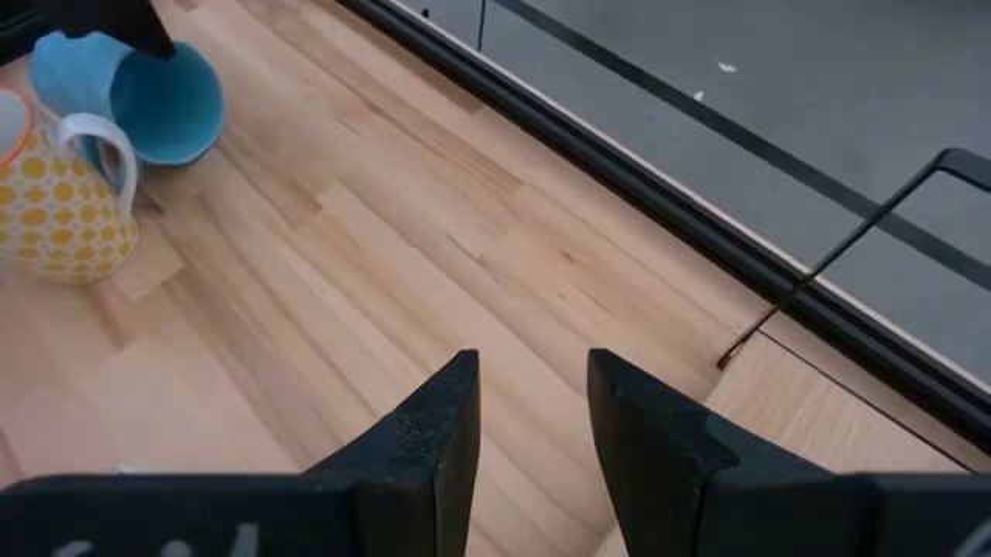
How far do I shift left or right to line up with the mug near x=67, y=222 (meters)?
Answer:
left: 0.261 meters
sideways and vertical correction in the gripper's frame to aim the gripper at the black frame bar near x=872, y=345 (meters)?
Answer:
right: 0.214 meters, down: 0.082 meters
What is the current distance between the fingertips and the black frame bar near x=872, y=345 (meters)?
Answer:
roughly 0.283 meters
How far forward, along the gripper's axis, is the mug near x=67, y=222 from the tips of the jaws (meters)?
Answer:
roughly 0.188 meters
